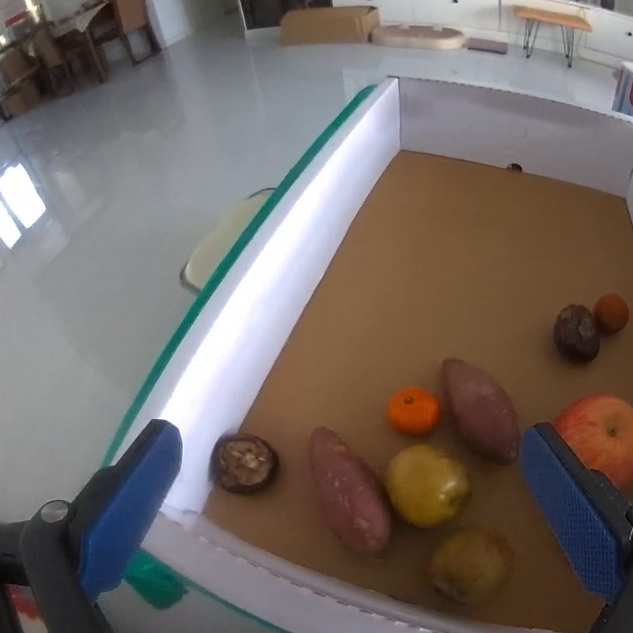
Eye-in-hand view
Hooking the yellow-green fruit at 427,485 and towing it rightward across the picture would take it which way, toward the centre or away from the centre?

away from the centre

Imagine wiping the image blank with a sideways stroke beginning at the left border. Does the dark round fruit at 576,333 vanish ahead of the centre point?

no

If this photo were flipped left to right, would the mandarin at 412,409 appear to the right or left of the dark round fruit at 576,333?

right

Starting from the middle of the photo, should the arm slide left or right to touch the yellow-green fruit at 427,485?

right

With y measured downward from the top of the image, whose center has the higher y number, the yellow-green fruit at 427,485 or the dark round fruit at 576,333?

the yellow-green fruit

